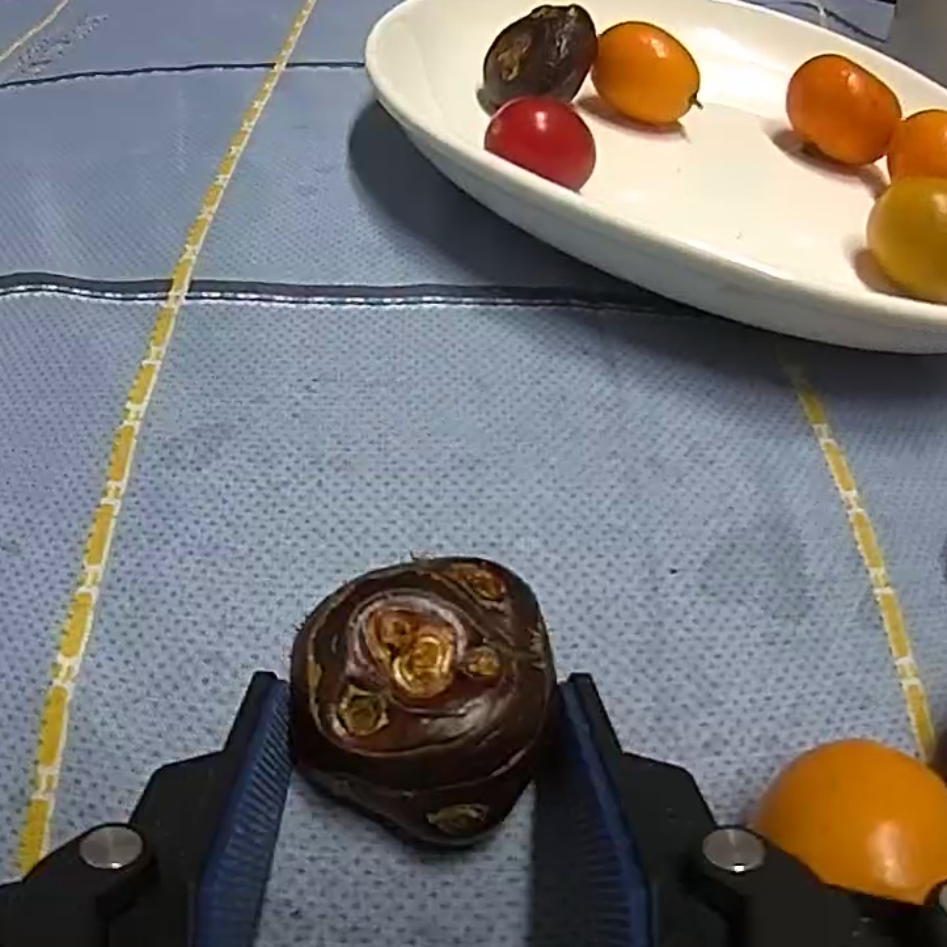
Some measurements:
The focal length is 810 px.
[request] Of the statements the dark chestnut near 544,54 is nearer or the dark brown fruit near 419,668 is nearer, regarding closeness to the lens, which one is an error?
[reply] the dark chestnut is nearer
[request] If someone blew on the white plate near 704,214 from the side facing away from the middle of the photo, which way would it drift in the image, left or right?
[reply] left
